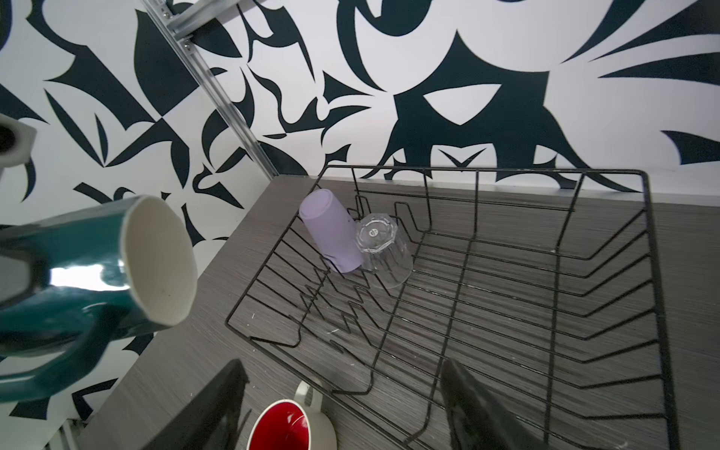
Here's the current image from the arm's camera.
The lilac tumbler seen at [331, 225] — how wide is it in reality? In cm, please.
6.9 cm
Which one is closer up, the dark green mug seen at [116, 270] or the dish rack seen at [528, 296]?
The dark green mug
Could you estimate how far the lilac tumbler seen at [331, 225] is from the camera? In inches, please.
15.2 in
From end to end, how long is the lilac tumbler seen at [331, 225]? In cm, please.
14.4 cm
